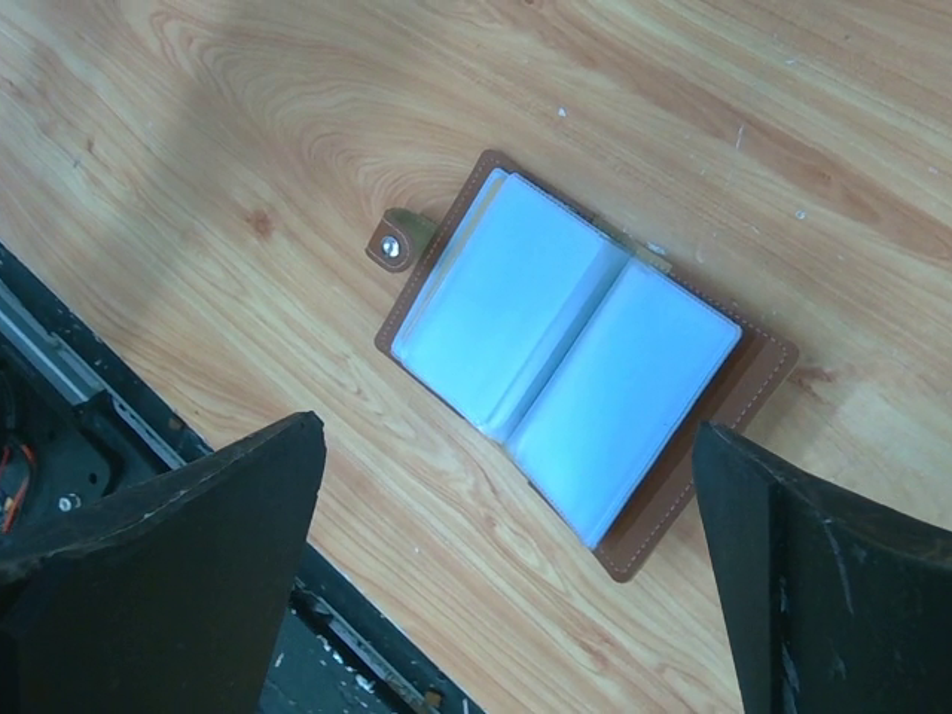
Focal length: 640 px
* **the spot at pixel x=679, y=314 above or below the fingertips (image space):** Above.
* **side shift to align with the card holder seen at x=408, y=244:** Left 1.8 inches.
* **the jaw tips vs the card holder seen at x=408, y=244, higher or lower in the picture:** Lower.
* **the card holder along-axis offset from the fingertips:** 4.8 inches.
